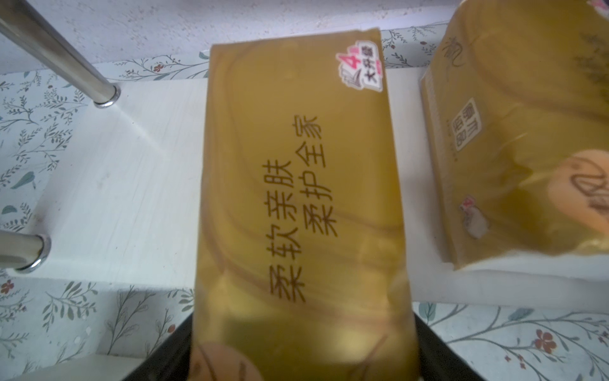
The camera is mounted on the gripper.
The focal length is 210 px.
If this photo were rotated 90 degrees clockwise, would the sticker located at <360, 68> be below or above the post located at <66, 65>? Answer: below
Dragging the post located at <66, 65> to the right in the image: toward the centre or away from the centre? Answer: toward the centre
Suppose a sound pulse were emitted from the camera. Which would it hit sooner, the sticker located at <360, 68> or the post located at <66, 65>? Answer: the sticker
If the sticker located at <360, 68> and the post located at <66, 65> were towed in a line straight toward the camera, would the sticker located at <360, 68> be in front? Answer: yes
